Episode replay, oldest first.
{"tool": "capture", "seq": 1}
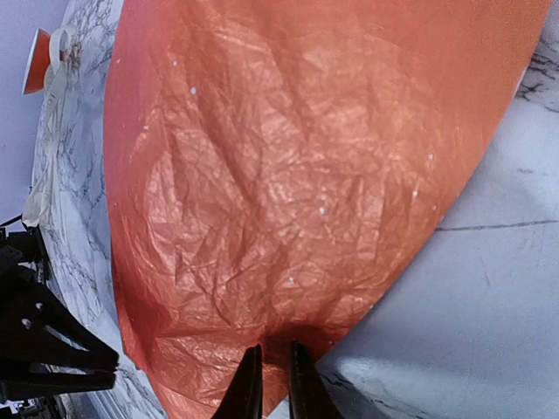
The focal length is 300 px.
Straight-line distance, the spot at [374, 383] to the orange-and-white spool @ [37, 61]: 55 cm.
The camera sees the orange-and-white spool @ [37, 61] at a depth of 33 cm.
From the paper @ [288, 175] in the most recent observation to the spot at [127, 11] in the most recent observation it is 17 cm.
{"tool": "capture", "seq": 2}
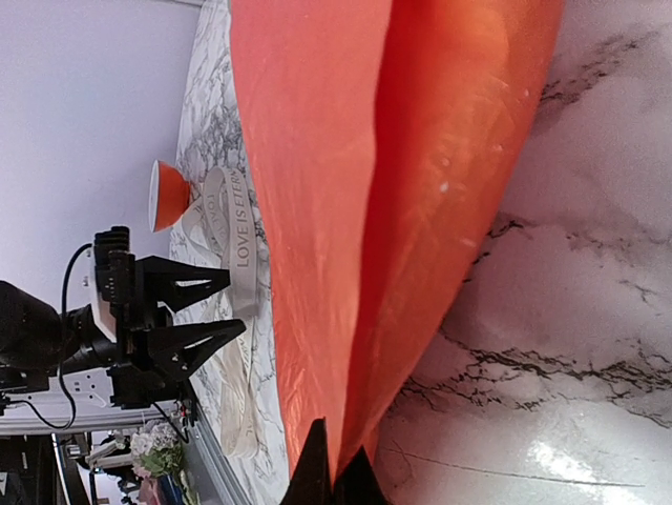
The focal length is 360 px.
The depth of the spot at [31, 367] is 22 cm.
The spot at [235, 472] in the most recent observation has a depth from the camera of 38 cm.
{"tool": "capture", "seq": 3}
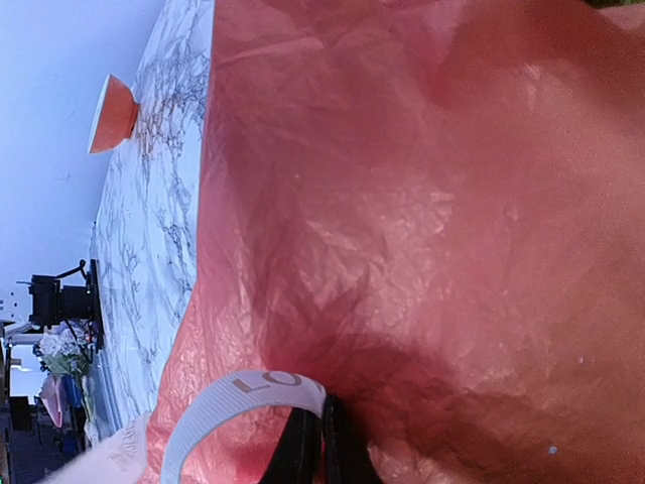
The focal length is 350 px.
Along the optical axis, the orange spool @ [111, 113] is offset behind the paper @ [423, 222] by 29 cm.
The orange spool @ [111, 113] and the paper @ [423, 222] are 44 cm apart.
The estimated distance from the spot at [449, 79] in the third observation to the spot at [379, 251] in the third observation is 5 cm.
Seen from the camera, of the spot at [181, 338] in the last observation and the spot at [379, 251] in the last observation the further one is the spot at [181, 338] in the last observation.
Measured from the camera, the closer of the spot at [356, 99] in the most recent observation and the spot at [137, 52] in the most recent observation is the spot at [356, 99] in the most recent observation.
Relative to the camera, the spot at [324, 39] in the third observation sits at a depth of 13 cm.
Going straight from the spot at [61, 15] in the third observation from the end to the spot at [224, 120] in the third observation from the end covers 71 cm.
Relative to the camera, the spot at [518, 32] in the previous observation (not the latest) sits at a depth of 9 cm.
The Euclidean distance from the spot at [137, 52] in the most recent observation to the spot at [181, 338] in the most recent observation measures 60 cm.
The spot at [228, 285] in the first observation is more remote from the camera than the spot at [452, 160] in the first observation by 4 cm.
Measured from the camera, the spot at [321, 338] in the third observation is 11 cm away.
